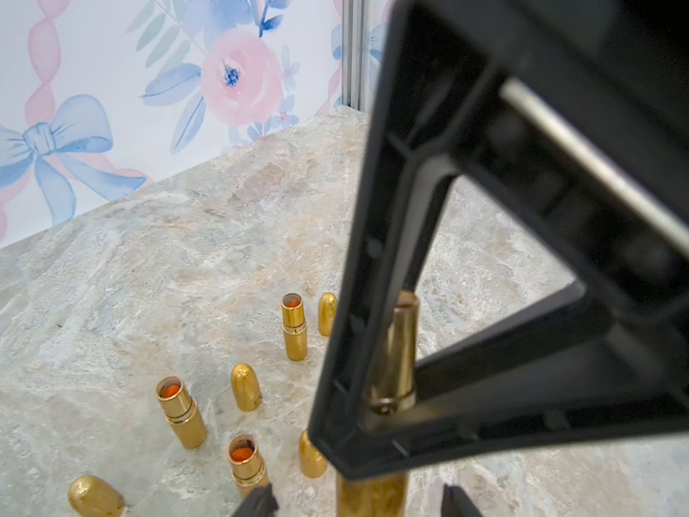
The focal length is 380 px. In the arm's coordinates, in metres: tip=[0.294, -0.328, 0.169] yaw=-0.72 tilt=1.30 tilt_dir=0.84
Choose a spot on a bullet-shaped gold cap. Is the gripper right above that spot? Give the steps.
Bullet-shaped gold cap: at (96, 501)
Going straight down, the gripper lands at: (359, 498)
Offset right in the image ≈ -0.148 m
Offset up in the image ≈ 0.046 m
Image right, in the arm's axes = (cos(yaw), sin(yaw)) = (cos(-0.72), sin(-0.72)) = (0.752, -0.659)
Image up, in the arm's axes = (-sin(yaw), cos(yaw)) = (0.659, 0.752)
Move = offset right * image right + offset up * image up = -0.148 * (0.752, -0.659) + 0.046 * (0.659, 0.752) = (-0.081, 0.132) m
New position = tip + move = (0.294, -0.328) + (-0.081, 0.132) = (0.213, -0.196) m
Distance to move = sqrt((-0.081)^2 + 0.132^2) = 0.155 m
Lined up (within 0.02 m)? 0.155 >= 0.02, so no
